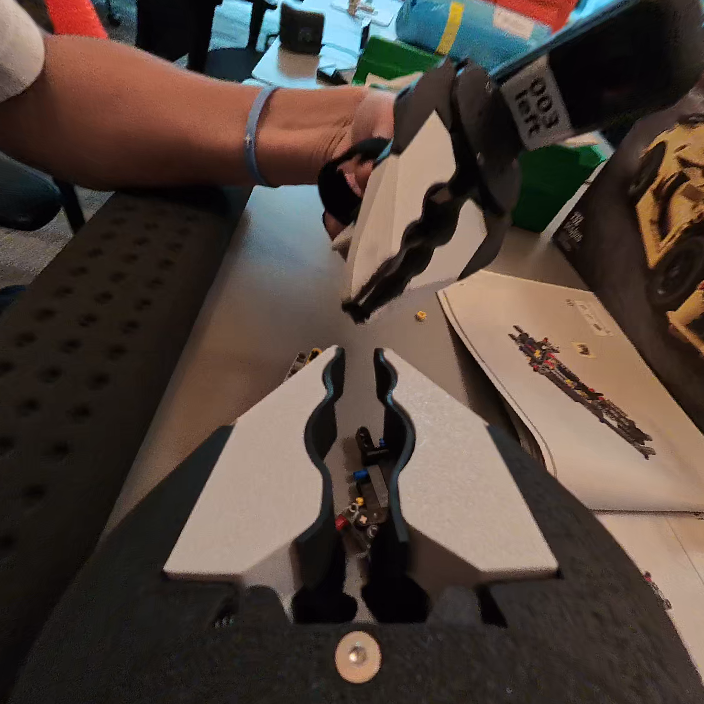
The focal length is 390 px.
- depth to the open instruction booklet seen at (591,404): 31.1 cm
- camera depth of the spot at pixel (695,505): 25.5 cm
- distance camera to the spot at pixel (215,104): 29.7 cm
- the table seen at (283,250) ↔ the open instruction booklet seen at (591,404) distance: 30.1 cm
- the spot at pixel (231,353) or the table seen at (283,250) farther away: the table seen at (283,250)
- excess range of the spot at pixel (543,162) relative to the spot at pixel (354,193): 24.6 cm
- nearest to cam (the spot at pixel (89,683)|the spot at pixel (79,48)): the spot at pixel (89,683)
